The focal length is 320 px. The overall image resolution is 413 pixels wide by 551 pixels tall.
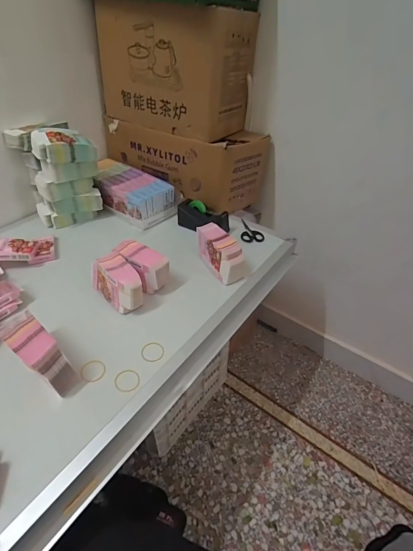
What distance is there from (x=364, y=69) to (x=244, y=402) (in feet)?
3.775

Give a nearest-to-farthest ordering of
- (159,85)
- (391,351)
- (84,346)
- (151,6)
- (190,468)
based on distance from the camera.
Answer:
(84,346)
(151,6)
(159,85)
(190,468)
(391,351)

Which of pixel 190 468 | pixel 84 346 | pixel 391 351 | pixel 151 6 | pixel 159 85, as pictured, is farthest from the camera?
pixel 391 351

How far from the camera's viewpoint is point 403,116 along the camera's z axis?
0.525 m

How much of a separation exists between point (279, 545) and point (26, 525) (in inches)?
32.92

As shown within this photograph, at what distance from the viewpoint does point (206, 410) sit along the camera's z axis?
4.128 ft

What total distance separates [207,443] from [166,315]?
0.697 m

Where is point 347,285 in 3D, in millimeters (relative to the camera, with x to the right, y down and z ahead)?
(550, 38, 1253)

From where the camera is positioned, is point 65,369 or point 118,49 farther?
point 118,49

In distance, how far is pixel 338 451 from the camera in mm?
1172

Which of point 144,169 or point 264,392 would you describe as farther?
point 264,392

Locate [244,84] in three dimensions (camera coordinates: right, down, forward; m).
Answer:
(0.118, -0.586, 0.982)

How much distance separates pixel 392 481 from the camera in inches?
44.06

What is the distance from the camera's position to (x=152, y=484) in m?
1.046

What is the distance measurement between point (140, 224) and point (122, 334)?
0.410 metres

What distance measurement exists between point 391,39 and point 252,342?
1237mm

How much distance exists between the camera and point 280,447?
116.9 cm

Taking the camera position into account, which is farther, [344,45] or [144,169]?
[144,169]

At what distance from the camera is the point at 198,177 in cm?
98.0

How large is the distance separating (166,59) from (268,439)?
1.284 m

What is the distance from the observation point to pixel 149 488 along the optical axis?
1.017 meters

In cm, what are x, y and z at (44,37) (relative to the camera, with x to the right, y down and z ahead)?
(-49.2, -72.3, 96.7)

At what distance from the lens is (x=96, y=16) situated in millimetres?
918
